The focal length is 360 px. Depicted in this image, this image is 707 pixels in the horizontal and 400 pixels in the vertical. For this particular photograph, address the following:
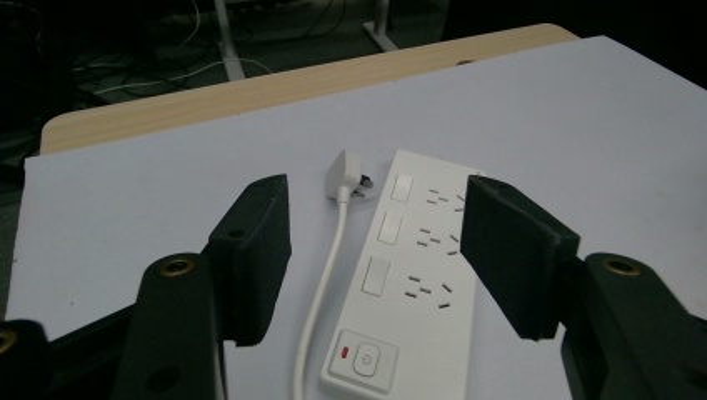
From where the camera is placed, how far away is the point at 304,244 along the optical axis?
0.980 feet

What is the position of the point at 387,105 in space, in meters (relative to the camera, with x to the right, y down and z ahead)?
(0.040, -0.111, 0.425)

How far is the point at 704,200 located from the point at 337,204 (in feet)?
1.210

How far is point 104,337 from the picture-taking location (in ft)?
0.219

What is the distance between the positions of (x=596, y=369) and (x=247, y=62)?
1726mm

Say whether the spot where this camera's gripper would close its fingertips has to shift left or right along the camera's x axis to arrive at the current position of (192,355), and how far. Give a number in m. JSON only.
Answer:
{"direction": "left", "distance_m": 0.033}

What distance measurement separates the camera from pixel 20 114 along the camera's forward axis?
1230 mm

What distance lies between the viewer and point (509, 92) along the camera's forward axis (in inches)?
18.10

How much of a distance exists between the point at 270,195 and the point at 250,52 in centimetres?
174.2

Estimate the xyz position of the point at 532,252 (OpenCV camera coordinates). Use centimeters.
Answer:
(3.9, 1.1, 8.0)

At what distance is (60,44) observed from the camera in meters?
1.385

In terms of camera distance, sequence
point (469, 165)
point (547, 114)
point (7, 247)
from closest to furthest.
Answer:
point (469, 165) → point (547, 114) → point (7, 247)

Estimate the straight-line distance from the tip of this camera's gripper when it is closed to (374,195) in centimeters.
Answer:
22.6

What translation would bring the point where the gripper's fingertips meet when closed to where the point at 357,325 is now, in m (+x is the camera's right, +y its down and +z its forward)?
(-0.007, 0.079, 0.122)

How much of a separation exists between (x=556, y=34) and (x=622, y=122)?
0.269 meters

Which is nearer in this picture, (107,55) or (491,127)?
(491,127)

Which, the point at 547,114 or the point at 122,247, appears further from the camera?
the point at 547,114

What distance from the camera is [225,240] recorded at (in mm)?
75

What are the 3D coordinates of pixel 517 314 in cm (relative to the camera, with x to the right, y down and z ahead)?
(3.9, 2.7, 8.5)

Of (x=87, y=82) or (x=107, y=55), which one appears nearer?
(x=87, y=82)

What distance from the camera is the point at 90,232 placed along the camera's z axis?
0.952 ft

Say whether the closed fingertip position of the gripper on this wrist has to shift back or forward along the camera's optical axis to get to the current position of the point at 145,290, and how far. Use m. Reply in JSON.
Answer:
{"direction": "back", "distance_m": 0.047}

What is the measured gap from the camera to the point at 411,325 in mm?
236

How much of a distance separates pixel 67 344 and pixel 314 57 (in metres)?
1.725

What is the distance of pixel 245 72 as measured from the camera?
5.048ft

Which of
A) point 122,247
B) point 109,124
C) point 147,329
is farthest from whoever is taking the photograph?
point 109,124

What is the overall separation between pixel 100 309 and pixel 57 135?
0.243m
